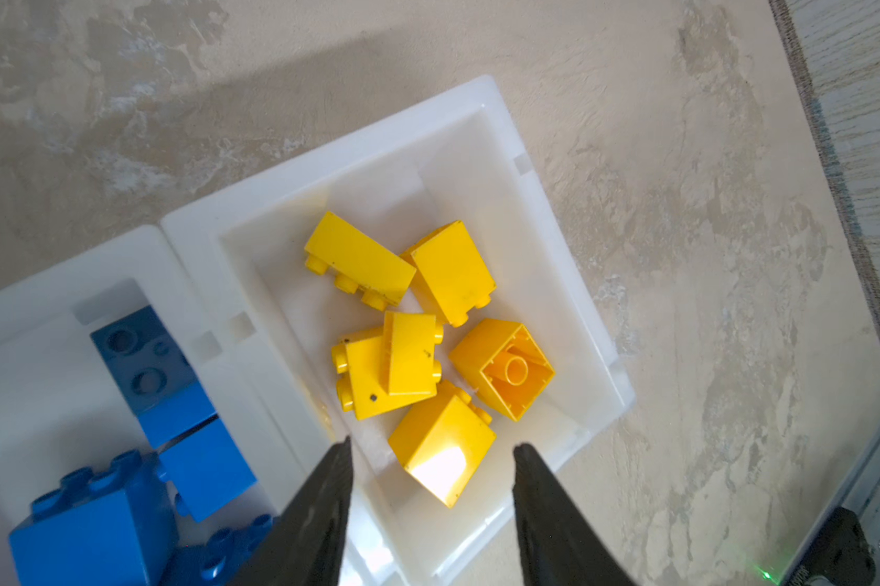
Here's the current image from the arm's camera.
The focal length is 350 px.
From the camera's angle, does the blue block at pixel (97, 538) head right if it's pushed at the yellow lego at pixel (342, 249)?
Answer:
Yes
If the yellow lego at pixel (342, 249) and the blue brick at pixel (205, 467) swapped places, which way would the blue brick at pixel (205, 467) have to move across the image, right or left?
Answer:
Right
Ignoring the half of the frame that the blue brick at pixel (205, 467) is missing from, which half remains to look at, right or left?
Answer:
Left
